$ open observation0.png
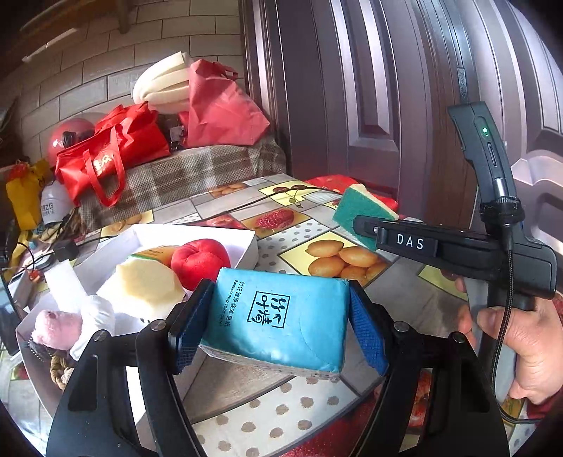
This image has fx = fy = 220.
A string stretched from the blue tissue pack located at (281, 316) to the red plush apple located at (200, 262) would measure 144 mm.
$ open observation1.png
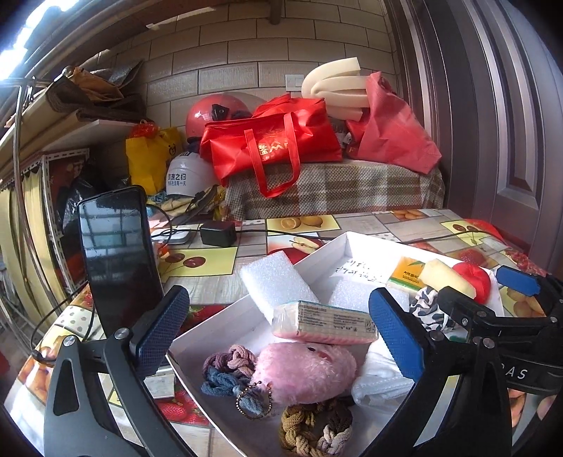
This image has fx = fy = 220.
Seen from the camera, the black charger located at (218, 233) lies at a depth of 399 mm.
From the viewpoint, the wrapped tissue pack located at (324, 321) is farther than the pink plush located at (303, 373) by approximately 35 mm.
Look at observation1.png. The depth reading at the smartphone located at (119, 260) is 145 mm.
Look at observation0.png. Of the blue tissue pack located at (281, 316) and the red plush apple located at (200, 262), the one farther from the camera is the red plush apple.
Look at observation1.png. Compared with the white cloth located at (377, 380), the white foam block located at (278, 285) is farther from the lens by 89 mm.
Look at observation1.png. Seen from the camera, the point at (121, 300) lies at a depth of 142 mm.
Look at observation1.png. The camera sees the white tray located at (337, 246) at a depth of 319 mm.
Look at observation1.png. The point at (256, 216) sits 651 mm from the camera.
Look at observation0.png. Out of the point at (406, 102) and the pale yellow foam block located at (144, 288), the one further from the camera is the point at (406, 102).
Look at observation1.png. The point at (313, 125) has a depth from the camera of 551 mm.
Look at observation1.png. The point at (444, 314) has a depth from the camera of 154 mm.
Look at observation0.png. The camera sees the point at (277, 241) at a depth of 329 mm.
